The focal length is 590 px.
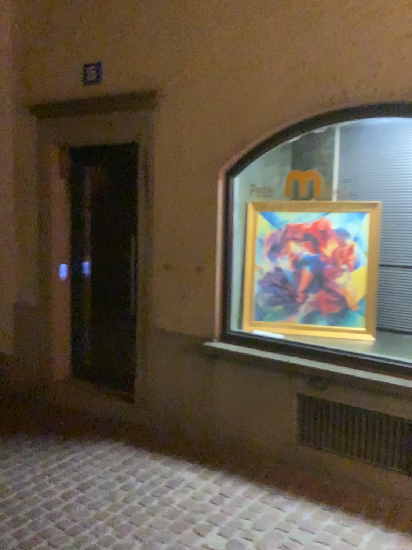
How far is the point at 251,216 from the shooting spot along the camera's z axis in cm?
405

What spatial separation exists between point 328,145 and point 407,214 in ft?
2.37

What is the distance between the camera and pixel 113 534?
295 cm

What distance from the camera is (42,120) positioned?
4.74 m

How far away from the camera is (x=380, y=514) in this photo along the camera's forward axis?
10.1ft

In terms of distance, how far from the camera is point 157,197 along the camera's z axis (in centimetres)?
408

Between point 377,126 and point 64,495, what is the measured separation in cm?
308

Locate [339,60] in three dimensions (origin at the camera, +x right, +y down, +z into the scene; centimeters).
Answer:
(73, -118, 322)

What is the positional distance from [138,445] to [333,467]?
4.34ft

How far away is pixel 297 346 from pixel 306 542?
3.88 feet

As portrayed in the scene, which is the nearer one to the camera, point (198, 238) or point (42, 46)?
point (198, 238)

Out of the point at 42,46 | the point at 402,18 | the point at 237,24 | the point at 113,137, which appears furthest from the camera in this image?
the point at 42,46

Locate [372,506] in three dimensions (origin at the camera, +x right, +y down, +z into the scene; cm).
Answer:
(87, 121, 314)

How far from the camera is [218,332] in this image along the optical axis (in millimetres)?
3934

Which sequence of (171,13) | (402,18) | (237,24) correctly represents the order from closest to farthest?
(402,18)
(237,24)
(171,13)

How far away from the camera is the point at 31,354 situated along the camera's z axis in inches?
195

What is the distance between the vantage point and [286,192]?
355 centimetres

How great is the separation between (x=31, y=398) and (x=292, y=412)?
90.0 inches

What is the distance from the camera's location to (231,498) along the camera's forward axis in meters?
3.26

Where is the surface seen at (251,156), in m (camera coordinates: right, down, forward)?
(0.28, -0.74, 3.66)

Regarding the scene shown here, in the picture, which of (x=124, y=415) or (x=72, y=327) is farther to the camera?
(x=72, y=327)

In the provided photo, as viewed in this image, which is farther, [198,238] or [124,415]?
[124,415]

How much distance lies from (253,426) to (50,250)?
7.23 ft
